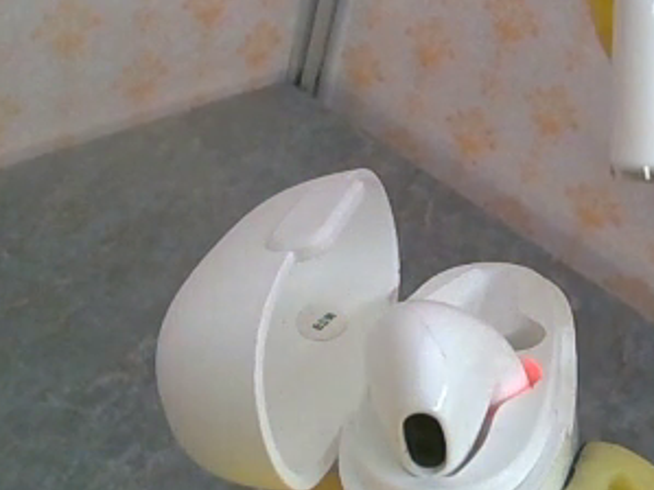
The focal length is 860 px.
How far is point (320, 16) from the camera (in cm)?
87.3
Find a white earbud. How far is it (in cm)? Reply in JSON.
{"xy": [442, 368], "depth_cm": 7.2}
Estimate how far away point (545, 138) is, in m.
0.799
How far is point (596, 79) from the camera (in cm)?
75.0
